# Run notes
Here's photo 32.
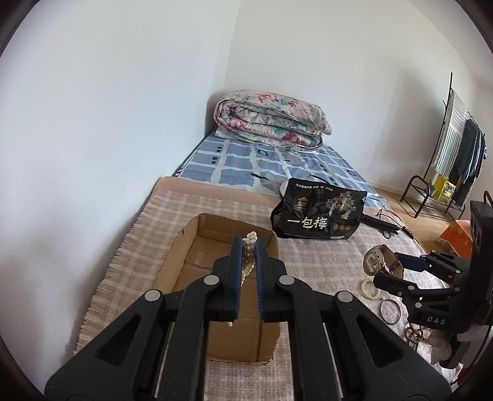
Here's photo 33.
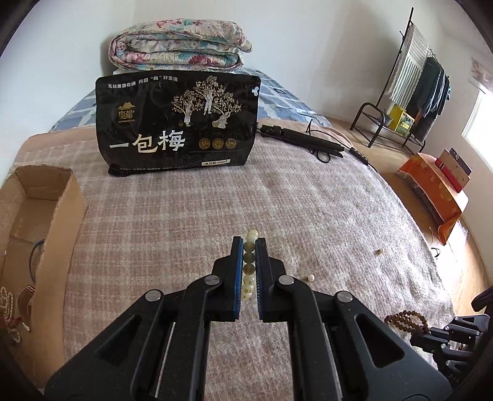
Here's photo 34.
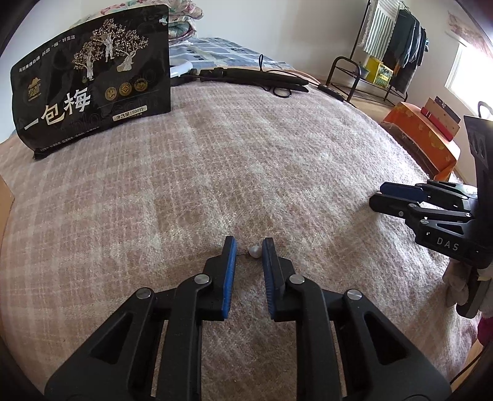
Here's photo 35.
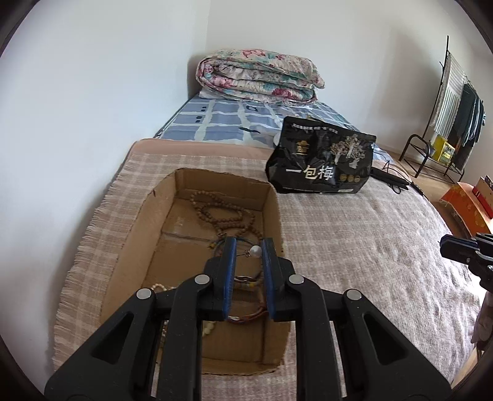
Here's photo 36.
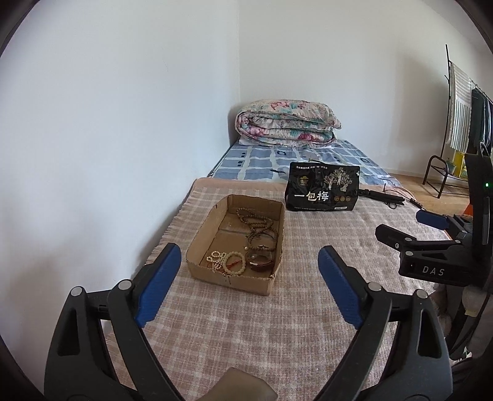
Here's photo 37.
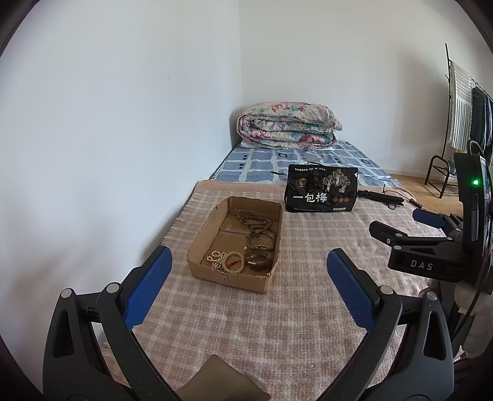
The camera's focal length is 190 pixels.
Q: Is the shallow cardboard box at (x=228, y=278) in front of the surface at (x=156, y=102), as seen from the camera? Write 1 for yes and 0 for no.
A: 1
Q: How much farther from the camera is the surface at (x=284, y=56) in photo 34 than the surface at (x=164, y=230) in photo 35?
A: 112.6 cm
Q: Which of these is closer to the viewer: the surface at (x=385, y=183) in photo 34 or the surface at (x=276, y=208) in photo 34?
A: the surface at (x=276, y=208) in photo 34
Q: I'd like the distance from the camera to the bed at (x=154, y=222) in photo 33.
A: 20.8 cm
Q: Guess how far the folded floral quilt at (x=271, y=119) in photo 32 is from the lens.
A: 107.2 cm
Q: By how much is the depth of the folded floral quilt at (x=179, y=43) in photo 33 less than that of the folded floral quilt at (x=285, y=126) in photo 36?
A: 55.6 cm
